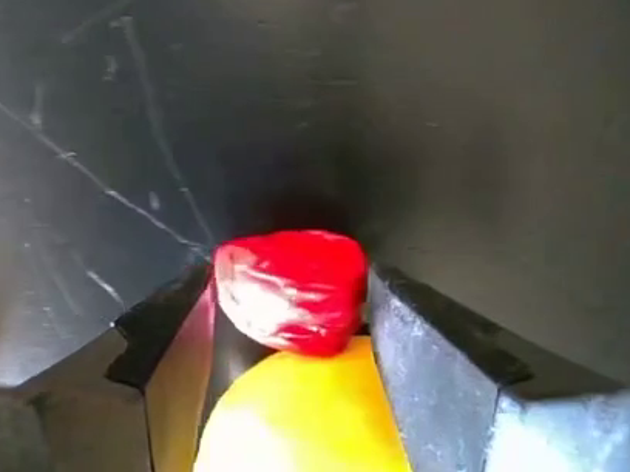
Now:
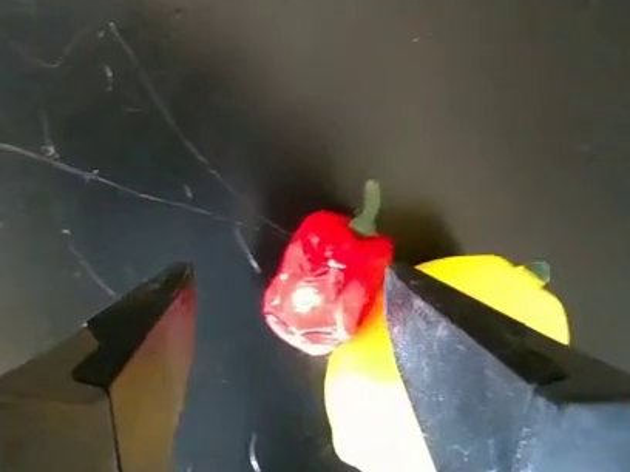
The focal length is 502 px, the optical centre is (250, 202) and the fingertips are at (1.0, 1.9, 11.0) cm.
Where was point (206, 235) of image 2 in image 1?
[160, 247]
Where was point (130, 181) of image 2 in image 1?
[102, 172]
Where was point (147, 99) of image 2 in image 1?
[140, 101]
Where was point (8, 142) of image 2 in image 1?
[0, 100]
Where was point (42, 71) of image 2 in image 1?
[50, 43]
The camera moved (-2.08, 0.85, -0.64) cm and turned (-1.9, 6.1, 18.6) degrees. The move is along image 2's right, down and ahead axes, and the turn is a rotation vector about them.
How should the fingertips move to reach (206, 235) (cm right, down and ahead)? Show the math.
Match in image 1: (160, 247)
Lens distortion: small
Corrected for the turn = (160, 247) rotated by (1.9, -6.1, -18.6) degrees = (122, 267)
Parallax in x = 122 − 206 = -84 px
Pixels from centre = 122 − 250 = -128 px
Depth = (focal length × move right − pixels from centre × move ahead) / parallax = (502 × (-2.08) − (-128) × (-0.64)) / (-84) = (-1044.16 − 81.92) / (-84) = -1126.08 / (-84) = 13.4 cm
Right of the camera = (x − centre x) × depth / focal length = (206 − 250) × 13.4 / 502 = -1.2 cm
Down from the camera = (y − centre y) × depth / focal length = (235 − 202) × 13.4 / 502 = 0.9 cm
From the fingertips = (right, down, depth) − fingertips = (-1.2, 0.9, 13.4) − (1.0, 1.9, 11.0) = (-2.2, -1.0, 2.4) cm
Between the fingers? no
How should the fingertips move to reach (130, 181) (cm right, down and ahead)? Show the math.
Match in image 1: (102, 172)
Lens distortion: small
Corrected for the turn = (102, 172) rotated by (1.9, -6.1, -18.6) degrees = (38, 214)
Parallax in x = 38 − 130 = -92 px
Pixels from centre = 38 − 250 = -212 px
Depth = (focal length × move right − pixels from centre × move ahead) / parallax = (502 × (-2.08) − (-212) × (-0.64)) / (-92) = (-1044.16 − 135.68) / (-92) = -1179.84 / (-92) = 12.8 cm
Right of the camera = (x − centre x) × depth / focal length = (130 − 250) × 12.8 / 502 = -3.1 cm
Down from the camera = (y − centre y) × depth / focal length = (181 − 202) × 12.8 / 502 = -0.5 cm
From the fingertips = (right, down, depth) − fingertips = (-3.1, -0.5, 12.8) − (1.0, 1.9, 11.0) = (-4.1, -2.4, 1.8) cm
Between the fingers? no
